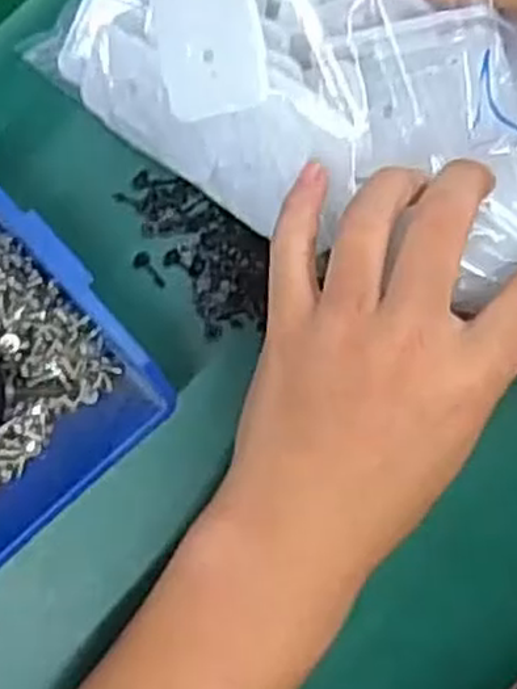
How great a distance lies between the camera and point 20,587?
39.3 cm

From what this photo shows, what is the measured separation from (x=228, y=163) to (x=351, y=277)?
0.277 ft

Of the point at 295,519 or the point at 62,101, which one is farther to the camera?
the point at 62,101

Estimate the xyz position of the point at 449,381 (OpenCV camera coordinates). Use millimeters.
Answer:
(60, 11, 300)

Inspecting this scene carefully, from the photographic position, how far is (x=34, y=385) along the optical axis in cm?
37.7

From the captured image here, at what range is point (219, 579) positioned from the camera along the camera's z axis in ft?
1.01

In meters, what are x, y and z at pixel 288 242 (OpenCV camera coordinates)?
(0.010, -0.036, 0.328)

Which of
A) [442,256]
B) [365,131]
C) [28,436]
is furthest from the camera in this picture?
[28,436]

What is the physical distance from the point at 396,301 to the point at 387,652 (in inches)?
6.99

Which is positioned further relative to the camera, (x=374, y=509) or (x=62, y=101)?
(x=62, y=101)

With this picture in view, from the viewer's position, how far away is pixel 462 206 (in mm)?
304

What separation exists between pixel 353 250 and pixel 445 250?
3.0cm

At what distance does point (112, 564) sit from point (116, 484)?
3.2 centimetres

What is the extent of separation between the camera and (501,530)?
40.8 centimetres

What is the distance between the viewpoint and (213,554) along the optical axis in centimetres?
30.9

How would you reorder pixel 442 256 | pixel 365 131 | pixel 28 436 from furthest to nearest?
pixel 28 436 > pixel 365 131 > pixel 442 256

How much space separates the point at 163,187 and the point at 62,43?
0.07 metres

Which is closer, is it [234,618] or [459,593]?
[234,618]

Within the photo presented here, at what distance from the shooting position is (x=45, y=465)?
1.249 feet

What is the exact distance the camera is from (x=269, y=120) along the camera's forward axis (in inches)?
13.49

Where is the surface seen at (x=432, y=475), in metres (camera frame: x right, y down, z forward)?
(0.056, 0.041, 0.310)

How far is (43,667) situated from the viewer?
1.296 feet

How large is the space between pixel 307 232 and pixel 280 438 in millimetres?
72
